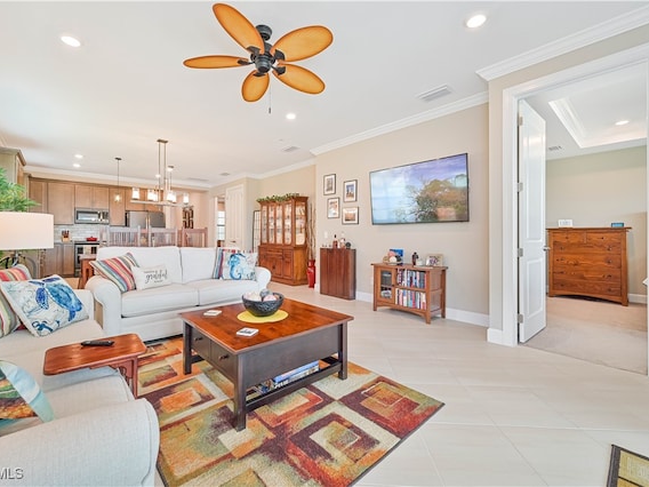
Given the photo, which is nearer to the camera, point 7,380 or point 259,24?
point 7,380

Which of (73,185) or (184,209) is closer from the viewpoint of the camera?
(73,185)

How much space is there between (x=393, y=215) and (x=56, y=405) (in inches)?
160

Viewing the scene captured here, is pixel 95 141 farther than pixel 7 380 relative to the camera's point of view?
Yes

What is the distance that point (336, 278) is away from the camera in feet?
16.9

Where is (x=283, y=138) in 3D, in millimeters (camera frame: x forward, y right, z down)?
(4985, -707, -1774)

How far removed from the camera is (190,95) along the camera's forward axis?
335 cm

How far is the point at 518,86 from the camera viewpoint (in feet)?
9.57

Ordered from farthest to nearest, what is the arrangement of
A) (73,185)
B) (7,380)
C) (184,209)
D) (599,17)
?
1. (184,209)
2. (73,185)
3. (599,17)
4. (7,380)

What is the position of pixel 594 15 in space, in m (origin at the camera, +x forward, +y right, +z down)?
(2.33, 2.01, -1.71)

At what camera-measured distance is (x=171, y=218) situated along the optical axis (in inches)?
377

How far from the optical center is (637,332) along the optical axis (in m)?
3.45

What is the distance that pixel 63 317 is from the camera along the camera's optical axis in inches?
74.9

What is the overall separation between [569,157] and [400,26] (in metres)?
5.14

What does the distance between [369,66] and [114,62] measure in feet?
7.89

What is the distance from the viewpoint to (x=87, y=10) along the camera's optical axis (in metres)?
2.04

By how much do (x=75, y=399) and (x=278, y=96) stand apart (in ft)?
10.9

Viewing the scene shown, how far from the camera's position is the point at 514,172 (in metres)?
2.97

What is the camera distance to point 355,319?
3.78 meters

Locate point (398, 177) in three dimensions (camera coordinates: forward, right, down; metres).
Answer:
(4.34, 1.05, -0.95)

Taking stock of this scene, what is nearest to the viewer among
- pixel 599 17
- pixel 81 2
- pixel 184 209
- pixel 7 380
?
pixel 7 380

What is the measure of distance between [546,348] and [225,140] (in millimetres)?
5137

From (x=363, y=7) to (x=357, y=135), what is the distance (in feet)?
8.91
